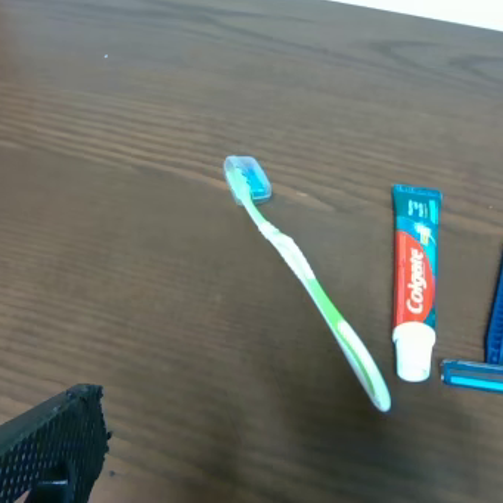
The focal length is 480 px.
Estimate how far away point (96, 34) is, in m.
0.454
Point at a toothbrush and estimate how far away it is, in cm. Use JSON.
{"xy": [247, 177], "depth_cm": 31.8}
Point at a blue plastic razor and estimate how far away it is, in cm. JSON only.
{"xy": [488, 376], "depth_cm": 24.2}
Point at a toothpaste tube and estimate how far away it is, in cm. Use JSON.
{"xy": [416, 201], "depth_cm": 31.7}
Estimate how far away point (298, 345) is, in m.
0.251
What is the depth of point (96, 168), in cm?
32.6
